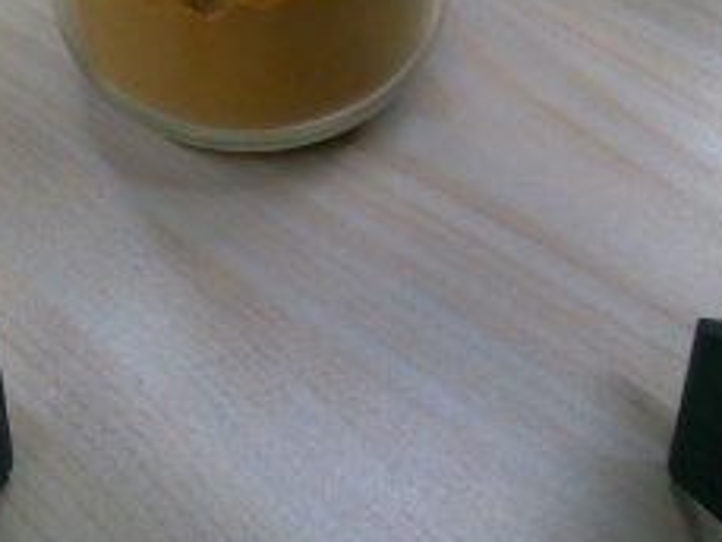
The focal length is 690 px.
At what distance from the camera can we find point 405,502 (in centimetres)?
12.0

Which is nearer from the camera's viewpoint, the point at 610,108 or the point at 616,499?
the point at 616,499

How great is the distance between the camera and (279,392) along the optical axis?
0.13 m

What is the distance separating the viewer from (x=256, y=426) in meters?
0.12

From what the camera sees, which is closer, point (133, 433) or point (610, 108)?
point (133, 433)

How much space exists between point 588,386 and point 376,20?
82 mm

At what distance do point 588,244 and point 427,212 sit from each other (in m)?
0.03

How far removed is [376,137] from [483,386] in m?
0.06

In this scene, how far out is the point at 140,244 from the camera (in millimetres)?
141

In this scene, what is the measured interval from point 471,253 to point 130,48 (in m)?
0.08

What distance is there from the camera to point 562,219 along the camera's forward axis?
0.15 meters

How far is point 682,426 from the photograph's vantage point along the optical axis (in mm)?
97

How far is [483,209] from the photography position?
0.502 feet

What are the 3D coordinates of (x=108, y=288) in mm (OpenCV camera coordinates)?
(-52, 4, 135)

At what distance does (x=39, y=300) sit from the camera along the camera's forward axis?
0.13 meters

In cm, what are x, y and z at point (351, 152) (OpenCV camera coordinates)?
(-0.3, -2.7, 15.8)

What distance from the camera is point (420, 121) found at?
0.539 feet

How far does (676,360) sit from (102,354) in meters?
0.11

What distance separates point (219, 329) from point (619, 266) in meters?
0.08

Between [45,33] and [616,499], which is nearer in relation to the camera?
[616,499]

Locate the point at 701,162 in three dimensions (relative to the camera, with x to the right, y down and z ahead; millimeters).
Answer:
(75, -24, 165)
